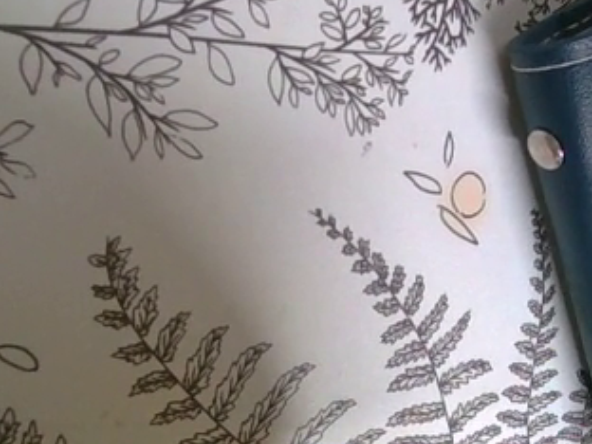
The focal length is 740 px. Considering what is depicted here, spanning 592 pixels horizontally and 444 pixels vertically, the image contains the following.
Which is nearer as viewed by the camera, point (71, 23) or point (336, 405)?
point (71, 23)

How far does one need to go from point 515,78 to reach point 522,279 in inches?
1.36

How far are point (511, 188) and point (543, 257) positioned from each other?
0.015m

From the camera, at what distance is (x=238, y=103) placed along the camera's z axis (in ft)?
0.303

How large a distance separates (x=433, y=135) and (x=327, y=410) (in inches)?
1.69

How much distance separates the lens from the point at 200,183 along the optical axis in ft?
0.300

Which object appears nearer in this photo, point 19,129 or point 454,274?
point 19,129

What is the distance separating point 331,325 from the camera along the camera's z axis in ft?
0.342

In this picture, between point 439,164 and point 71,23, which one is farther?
point 439,164

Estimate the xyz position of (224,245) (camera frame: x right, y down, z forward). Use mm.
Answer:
(-9, 3, 94)

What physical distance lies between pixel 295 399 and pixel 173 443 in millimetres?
18

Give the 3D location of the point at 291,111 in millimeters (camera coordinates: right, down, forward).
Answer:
(-1, -14, 96)

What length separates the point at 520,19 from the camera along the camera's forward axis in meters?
0.115

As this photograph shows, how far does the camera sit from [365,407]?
0.109 metres

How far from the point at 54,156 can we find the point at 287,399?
0.045m

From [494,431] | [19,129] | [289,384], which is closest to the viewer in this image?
[19,129]

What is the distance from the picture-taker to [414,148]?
0.108 metres

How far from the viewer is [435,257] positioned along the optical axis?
0.112 metres

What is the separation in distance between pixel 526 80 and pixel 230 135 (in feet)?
0.152

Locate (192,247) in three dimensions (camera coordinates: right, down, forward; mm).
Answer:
(-13, 3, 92)

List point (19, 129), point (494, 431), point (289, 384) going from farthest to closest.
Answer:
point (494, 431), point (289, 384), point (19, 129)

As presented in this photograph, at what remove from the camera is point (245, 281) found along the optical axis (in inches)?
3.80

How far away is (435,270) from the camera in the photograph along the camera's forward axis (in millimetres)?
113
